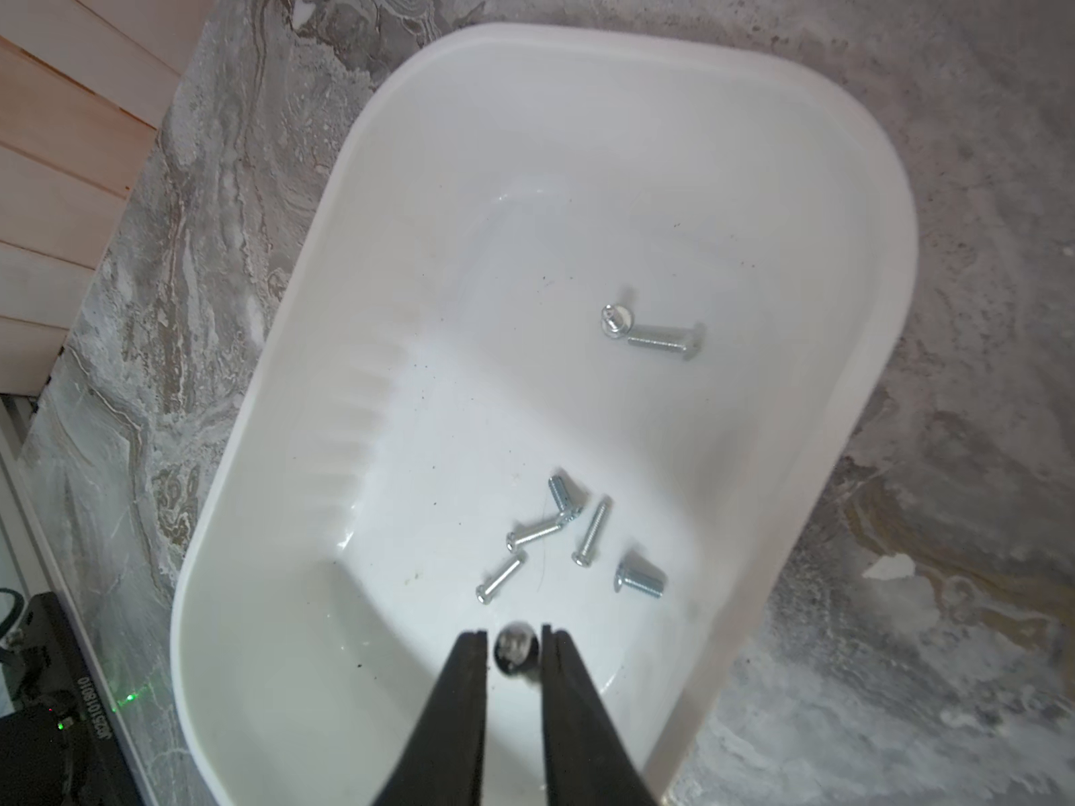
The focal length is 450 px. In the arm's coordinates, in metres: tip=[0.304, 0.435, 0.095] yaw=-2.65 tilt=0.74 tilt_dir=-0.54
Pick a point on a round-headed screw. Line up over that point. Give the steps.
Round-headed screw: at (631, 577)
Where the gripper would land: (520, 654)
Error right in the picture ≈ 0.009 m
Error up in the picture ≈ 0.001 m
Picture right, in the arm's axes = (cos(yaw), sin(yaw)) = (cos(-2.65), sin(-2.65)) = (-0.882, -0.472)
Picture up, in the arm's axes = (-sin(yaw), cos(yaw)) = (0.472, -0.882)
Move = error right × picture right + error up × picture up = 0.009 × (-0.882, -0.472) + 0.001 × (0.472, -0.882) = (-0.007, -0.005) m
New position = tip + move = (0.304, 0.435) + (-0.007, -0.005) = (0.297, 0.430) m
Distance to move = √((-0.007)² + (-0.005)²) = 0.009 m
Lined up before the move (within 0.02 m)? 0.009 < 0.02, so yes
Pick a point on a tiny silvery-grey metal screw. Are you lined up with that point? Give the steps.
Tiny silvery-grey metal screw: at (487, 589)
Where the gripper would land: (520, 654)
Error right in the picture ≈ -0.049 m
Error up in the picture ≈ -0.008 m (measured in the arm's xy plane; from this camera angle, the point appears above the landing spot)
Picture right, in the arm's axes = (cos(yaw), sin(yaw)) = (cos(-2.65), sin(-2.65)) = (-0.882, -0.472)
Picture up, in the arm's axes = (-sin(yaw), cos(yaw)) = (0.472, -0.882)
Move = error right × picture right + error up × picture up = -0.049 × (-0.882, -0.472) + (-0.008) × (0.472, -0.882) = (0.039, 0.030) m
New position = tip + move = (0.304, 0.435) + (0.039, 0.030) = (0.343, 0.465) m
Distance to move = √(0.039² + 0.030²) = 0.049 m
Lined up (within 0.02 m)? 0.049 ≥ 0.02, so no
